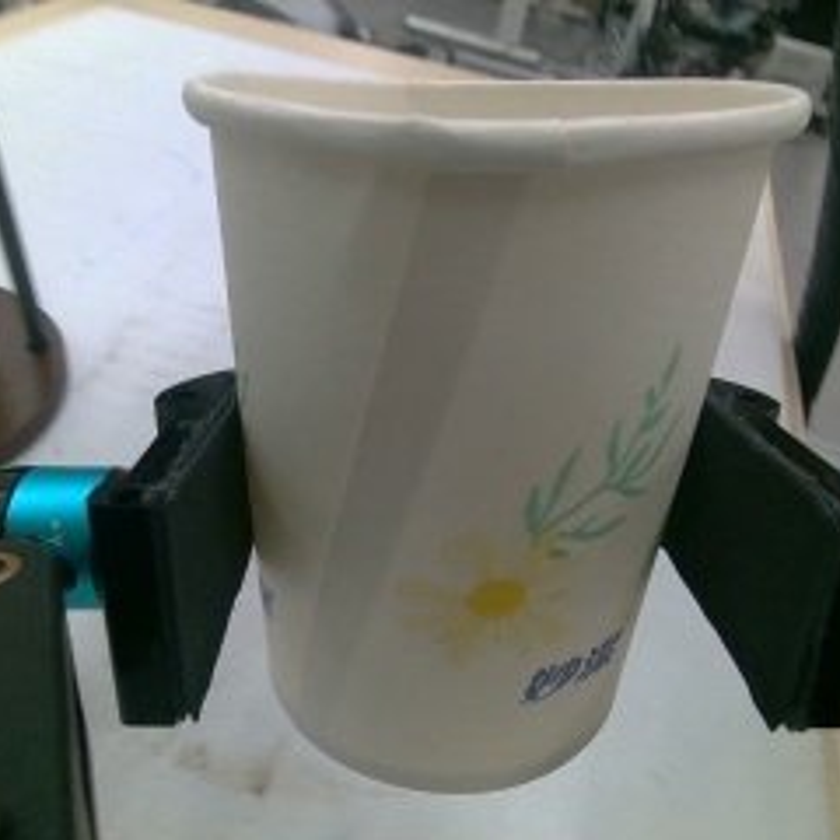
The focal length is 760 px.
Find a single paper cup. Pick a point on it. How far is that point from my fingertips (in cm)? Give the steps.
Where the fingertips would meet: at (453, 470), depth ~ 11.4 cm
Single paper cup: at (488, 435), depth ~ 7.3 cm
Ahead = object depth - fingertip depth = 7.3 - 11.4 = -4.1 cm
Right of the fingertips ~ 0.0 cm
Down from the fingertips ~ -0.6 cm
Distance = sqrt(ahead**2 + right**2 + down**2) = sqrt((-4.1)**2 + 0.0**2 + (-0.6)**2) = 4.1 cm
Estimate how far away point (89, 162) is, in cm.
39.6
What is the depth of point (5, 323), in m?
0.276
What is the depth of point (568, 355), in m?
0.070
